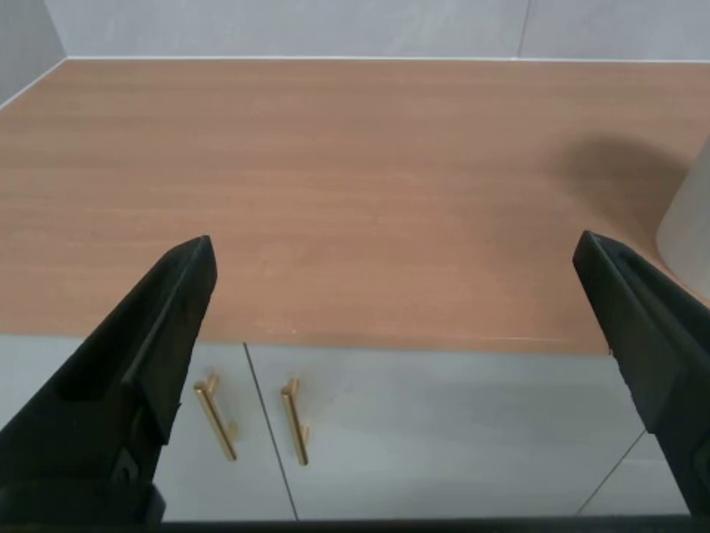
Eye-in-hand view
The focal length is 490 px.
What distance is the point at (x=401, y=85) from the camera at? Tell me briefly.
In camera coordinates, the point at (x=401, y=85) has a depth of 73.3 centimetres.

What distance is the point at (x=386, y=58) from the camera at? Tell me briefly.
In camera coordinates, the point at (x=386, y=58) has a depth of 81.4 centimetres.

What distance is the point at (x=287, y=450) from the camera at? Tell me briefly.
In camera coordinates, the point at (x=287, y=450) has a depth of 53.7 centimetres.

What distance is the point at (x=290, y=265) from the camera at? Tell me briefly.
In camera coordinates, the point at (x=290, y=265) has a depth of 44.8 centimetres.

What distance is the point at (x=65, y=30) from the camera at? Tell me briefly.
In camera coordinates, the point at (x=65, y=30) has a depth of 82.0 centimetres.

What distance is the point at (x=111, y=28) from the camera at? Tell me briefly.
In camera coordinates, the point at (x=111, y=28) has a depth of 81.2 centimetres.

